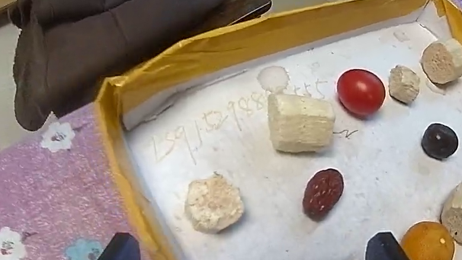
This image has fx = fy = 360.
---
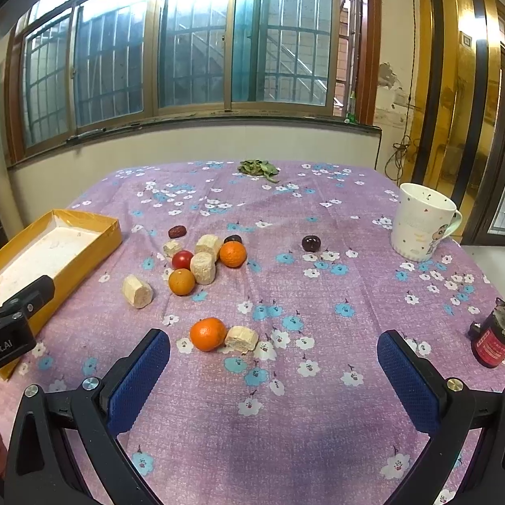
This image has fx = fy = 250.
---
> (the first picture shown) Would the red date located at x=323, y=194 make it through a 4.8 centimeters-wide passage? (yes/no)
Yes
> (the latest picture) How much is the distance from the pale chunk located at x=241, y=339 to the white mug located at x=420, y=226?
Straight line: 29.3 centimeters.
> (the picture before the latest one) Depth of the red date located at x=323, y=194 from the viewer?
Its depth is about 18.6 centimeters.
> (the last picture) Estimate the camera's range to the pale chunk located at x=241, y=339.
About 21.1 centimeters.
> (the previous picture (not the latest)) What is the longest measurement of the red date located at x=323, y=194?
close to 3.0 centimeters
